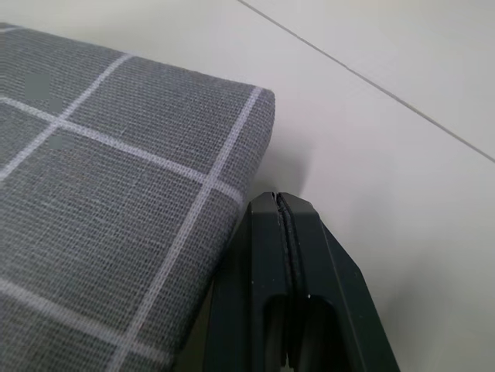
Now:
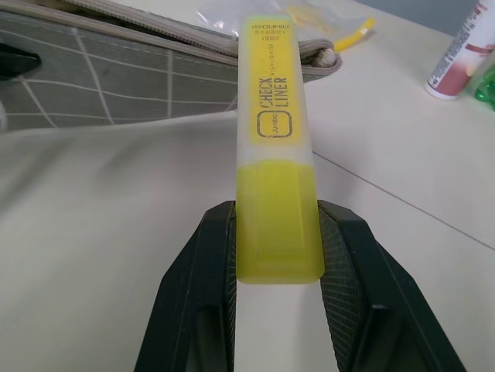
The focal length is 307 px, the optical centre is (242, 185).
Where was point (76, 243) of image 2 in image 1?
out of view
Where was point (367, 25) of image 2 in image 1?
out of view
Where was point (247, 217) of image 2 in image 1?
moved
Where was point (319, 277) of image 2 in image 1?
on the gripper
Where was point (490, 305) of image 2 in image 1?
out of view
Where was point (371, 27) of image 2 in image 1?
out of view
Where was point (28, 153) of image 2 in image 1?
out of view
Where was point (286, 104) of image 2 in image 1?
out of view
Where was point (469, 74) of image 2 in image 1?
out of view
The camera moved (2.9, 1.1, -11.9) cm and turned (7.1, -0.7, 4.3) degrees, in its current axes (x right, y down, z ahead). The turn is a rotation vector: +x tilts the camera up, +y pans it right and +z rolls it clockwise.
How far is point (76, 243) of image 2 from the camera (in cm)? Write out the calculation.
In image 1: out of view, so can't triangulate
Depth by eye ~ 18.1 cm
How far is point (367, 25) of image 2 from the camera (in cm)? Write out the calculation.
In image 1: out of view, so can't triangulate
Depth by eye ~ 42.7 cm
